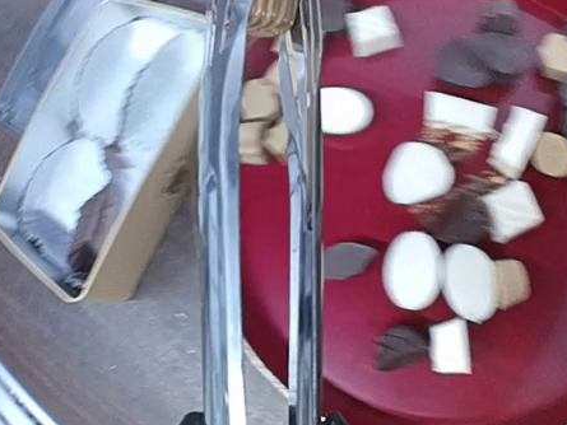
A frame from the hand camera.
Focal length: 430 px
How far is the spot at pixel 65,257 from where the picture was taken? 27.6cm
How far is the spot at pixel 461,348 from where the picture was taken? 19.1cm
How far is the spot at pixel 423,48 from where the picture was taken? 25.0cm
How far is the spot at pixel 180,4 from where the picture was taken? 31.1cm
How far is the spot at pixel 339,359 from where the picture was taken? 23.2cm
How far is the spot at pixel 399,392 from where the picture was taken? 22.0cm
